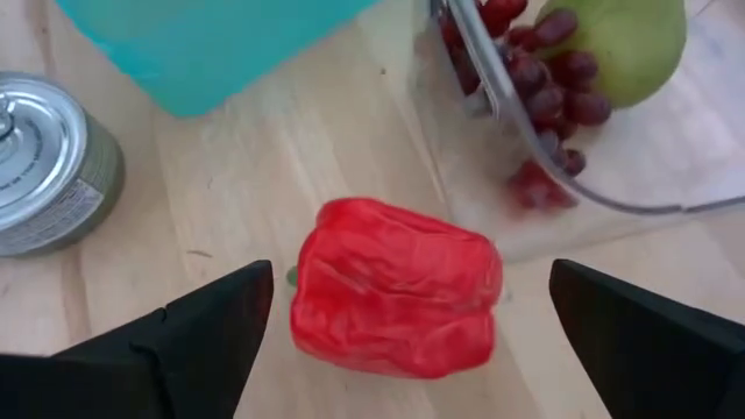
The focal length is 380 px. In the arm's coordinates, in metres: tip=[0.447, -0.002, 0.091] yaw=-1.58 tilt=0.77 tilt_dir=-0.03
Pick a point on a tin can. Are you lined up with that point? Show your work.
Tin can: at (48, 163)
Spot straight below the gripper: (405, 287)
Error right in the image ≈ -0.157 m
Error up in the image ≈ 0.060 m
Image right, in the arm's axes = (cos(yaw), sin(yaw)) = (cos(-1.58), sin(-1.58)) = (-0.009, -1.000)
Image up, in the arm's axes = (-sin(yaw), cos(yaw)) = (1.000, -0.009)
Move = error right · image right + error up · image up = -0.157 · (-0.009, -1.000) + 0.060 · (1.000, -0.009) = (0.061, 0.156) m
Goal = tip + move = (0.447, -0.002) + (0.061, 0.156) = (0.508, 0.154) m
Length of the move = √(0.061² + 0.156²) = 0.168 m
Lined up (within 0.02 m)? 0.168 ≥ 0.02, so no
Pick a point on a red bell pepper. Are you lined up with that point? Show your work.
Red bell pepper: at (396, 305)
Spot straight below the gripper: (405, 287)
Error right in the image ≈ -0.003 m
Error up in the image ≈ -0.005 m
Image right, in the arm's axes = (cos(yaw), sin(yaw)) = (cos(-1.58), sin(-1.58)) = (-0.009, -1.000)
Image up, in the arm's axes = (-sin(yaw), cos(yaw)) = (1.000, -0.009)
Move = error right · image right + error up · image up = -0.003 · (-0.009, -1.000) + (-0.005) · (1.000, -0.009) = (-0.005, 0.003) m
Goal = tip + move = (0.447, -0.002) + (-0.005, 0.003) = (0.442, 0.001) m
Length of the move = √((-0.005)² + 0.003²) = 0.006 m
Lined up (within 0.02 m)? 0.006 < 0.02, so yes
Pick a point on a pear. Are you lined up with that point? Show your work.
Pear: at (634, 42)
Spot straight below the gripper: (405, 287)
Error right in the image ≈ 0.114 m
Error up in the image ≈ 0.119 m
Image right, in the arm's axes = (cos(yaw), sin(yaw)) = (cos(-1.58), sin(-1.58)) = (-0.009, -1.000)
Image up, in the arm's axes = (-sin(yaw), cos(yaw)) = (1.000, -0.009)
Move = error right · image right + error up · image up = 0.114 · (-0.009, -1.000) + 0.119 · (1.000, -0.009) = (0.118, -0.115) m
Goal = tip + move = (0.447, -0.002) + (0.118, -0.115) = (0.565, -0.117) m
Length of the move = √(0.118² + (-0.115)²) = 0.165 m
Lined up (within 0.02 m)? 0.165 ≥ 0.02, so no
